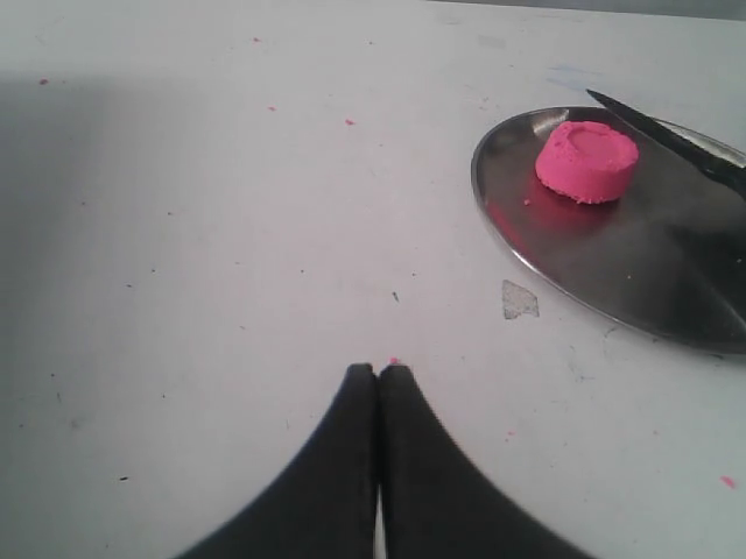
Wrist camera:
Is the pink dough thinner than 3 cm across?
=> no
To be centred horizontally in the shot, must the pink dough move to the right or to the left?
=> left
